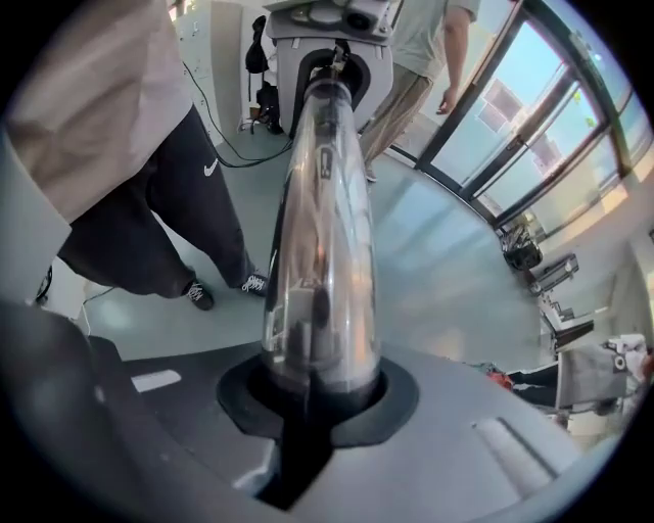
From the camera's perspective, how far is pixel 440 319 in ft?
2.957

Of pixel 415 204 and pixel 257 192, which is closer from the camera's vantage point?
pixel 257 192

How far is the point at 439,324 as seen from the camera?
2.900 ft

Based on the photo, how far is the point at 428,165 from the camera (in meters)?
1.598

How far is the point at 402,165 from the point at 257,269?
199.7 cm

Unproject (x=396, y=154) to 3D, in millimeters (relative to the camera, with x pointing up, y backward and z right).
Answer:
(1290, -1658, 928)

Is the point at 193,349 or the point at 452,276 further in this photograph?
the point at 452,276

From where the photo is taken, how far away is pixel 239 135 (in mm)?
1361

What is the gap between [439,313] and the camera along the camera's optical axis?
0.920 meters

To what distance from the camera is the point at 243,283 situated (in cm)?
66.8

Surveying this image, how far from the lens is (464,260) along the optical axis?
1.206 meters

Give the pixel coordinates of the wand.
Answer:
(318, 235)

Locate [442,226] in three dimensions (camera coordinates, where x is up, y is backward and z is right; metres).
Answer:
(0.306, -1.333, 1.204)

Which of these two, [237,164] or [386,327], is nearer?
[386,327]

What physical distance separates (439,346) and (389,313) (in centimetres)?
47.3

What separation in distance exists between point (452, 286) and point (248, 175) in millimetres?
1883

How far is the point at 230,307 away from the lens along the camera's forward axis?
27.71 inches

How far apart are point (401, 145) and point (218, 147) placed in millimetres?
2109
